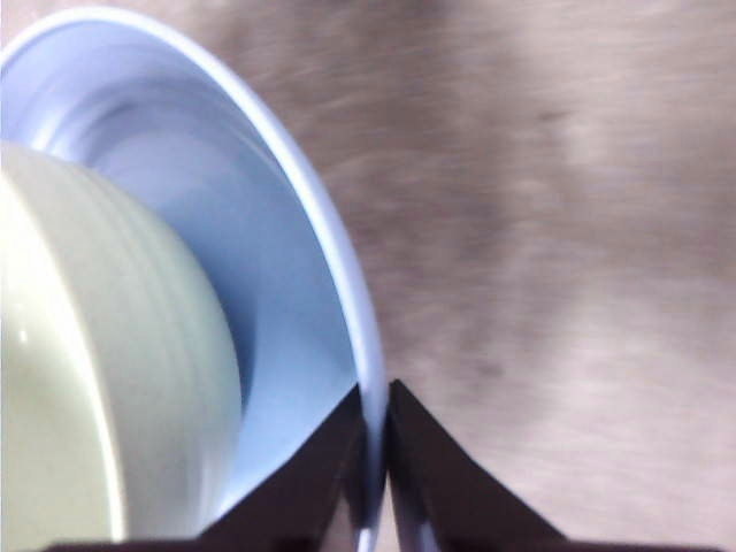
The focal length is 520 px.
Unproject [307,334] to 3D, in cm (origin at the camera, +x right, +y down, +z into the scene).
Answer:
(-2.1, 1.8, 15.3)

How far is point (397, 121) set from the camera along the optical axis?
0.572ft

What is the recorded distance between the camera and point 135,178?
0.601ft

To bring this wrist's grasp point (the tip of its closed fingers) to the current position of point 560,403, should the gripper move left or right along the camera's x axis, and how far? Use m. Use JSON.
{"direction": "right", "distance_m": 0.053}

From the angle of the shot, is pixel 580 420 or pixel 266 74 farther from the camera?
pixel 266 74

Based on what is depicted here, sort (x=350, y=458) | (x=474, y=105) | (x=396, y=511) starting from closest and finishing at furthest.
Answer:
(x=350, y=458) < (x=396, y=511) < (x=474, y=105)

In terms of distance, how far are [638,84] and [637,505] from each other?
0.114 metres

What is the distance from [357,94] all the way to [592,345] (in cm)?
11.3

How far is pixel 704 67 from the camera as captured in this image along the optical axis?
0.421ft

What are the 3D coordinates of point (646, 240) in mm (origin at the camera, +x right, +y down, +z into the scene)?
(71, -9, 138)

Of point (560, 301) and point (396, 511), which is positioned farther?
point (560, 301)

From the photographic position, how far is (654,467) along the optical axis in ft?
0.465

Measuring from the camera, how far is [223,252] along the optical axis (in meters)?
0.168

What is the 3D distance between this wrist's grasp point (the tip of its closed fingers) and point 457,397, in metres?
0.055

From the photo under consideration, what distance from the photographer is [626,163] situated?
0.457 feet

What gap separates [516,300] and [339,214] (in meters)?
0.071

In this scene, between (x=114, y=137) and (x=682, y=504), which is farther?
(x=114, y=137)

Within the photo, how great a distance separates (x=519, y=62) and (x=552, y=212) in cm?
4.5

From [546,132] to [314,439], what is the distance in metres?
0.108

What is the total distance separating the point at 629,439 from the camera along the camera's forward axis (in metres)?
0.144

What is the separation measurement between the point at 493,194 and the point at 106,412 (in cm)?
11.7

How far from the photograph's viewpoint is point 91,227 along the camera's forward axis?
0.116 metres

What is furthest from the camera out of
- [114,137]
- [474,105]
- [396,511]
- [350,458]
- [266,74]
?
[266,74]

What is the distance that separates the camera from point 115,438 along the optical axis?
98 mm

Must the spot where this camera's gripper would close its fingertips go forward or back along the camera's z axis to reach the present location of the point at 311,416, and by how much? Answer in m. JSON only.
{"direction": "forward", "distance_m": 0.030}

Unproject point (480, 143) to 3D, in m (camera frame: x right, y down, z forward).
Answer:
(0.032, -0.040, 0.160)

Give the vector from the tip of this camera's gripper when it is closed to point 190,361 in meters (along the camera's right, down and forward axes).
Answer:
(-0.045, -0.009, 0.000)
